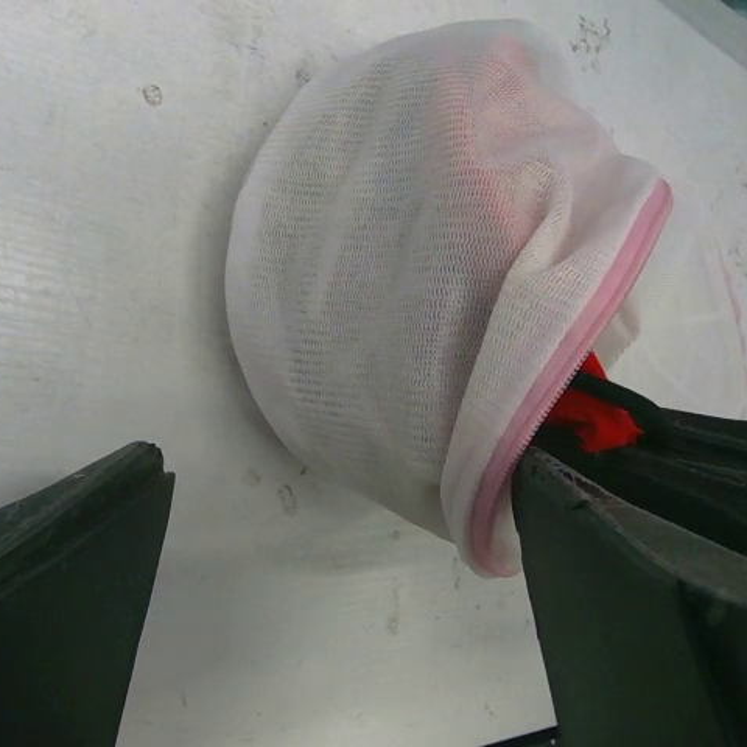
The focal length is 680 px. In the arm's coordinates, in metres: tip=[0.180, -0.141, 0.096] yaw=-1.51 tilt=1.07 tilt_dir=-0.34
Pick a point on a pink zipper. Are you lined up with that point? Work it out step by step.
Pink zipper: pixel (567, 361)
Going straight down, the gripper lands at: (188, 444)
Offset right in the picture ~ 0.034 m
Offset up in the picture ~ 0.021 m
Picture right, in the arm's axes = (cos(yaw), sin(yaw)) = (cos(-1.51), sin(-1.51)) = (0.061, -0.998)
Picture up, in the arm's axes = (-sin(yaw), cos(yaw)) = (0.998, 0.061)
Move = offset right * picture right + offset up * picture up = 0.034 * (0.061, -0.998) + 0.021 * (0.998, 0.061) = (0.023, -0.033) m
Target = tip + move = (0.180, -0.141) + (0.023, -0.033) = (0.203, -0.174) m
Distance to move = sqrt(0.023**2 + (-0.033)**2) = 0.040 m
Lined up (within 0.02 m)? 0.040 >= 0.02, so no
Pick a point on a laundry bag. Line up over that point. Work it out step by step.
Laundry bag: pixel (452, 213)
Going straight down, the gripper lands at: (188, 444)
Offset right in the picture ~ 0.024 m
Offset up in the picture ~ 0.057 m
Picture right, in the arm's axes = (cos(yaw), sin(yaw)) = (cos(-1.51), sin(-1.51)) = (0.061, -0.998)
Picture up, in the arm's axes = (-sin(yaw), cos(yaw)) = (0.998, 0.061)
Move = offset right * picture right + offset up * picture up = 0.024 * (0.061, -0.998) + 0.057 * (0.998, 0.061) = (0.058, -0.020) m
Target = tip + move = (0.180, -0.141) + (0.058, -0.020) = (0.238, -0.161) m
Distance to move = sqrt(0.058**2 + (-0.020)**2) = 0.061 m
Already lined up (within 0.02 m)? 0.061 >= 0.02, so no
